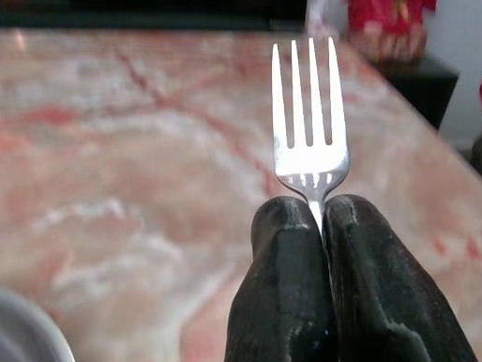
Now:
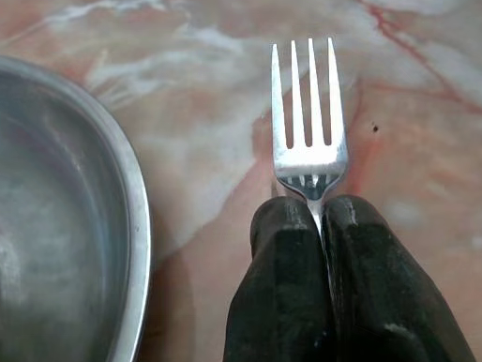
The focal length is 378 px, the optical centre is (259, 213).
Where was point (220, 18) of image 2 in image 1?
[167, 227]
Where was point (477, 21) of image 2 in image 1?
hidden
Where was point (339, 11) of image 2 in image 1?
hidden
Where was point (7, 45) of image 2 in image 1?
out of view
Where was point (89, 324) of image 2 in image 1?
out of view
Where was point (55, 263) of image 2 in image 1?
out of view
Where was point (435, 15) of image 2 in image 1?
hidden
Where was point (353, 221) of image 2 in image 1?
on the gripper
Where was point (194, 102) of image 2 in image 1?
[137, 304]
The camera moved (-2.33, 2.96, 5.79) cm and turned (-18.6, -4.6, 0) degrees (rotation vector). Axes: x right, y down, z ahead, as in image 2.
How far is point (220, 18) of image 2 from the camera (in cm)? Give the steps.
Match in image 1: (167, 227)
Lens distortion: small
With the camera's turn undone = (167, 227) rotated by (18.6, 4.6, 0) degrees = (196, 102)
Disparity in y = 102 - 18 = 84 px
Pixels from centre = 102 - 213 = -111 px
Depth = (focal length · move down - pixels from centre · move ahead) / disparity = (378 · 2.96 - (-111) · 5.79) / 84 = (1118.88 - (-642.69)) / 84 = 1761.57 / 84 = 21.0 cm
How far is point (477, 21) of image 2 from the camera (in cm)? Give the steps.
Match in image 1: hidden, so can't triangulate
Depth by eye ≈ 20.0 cm
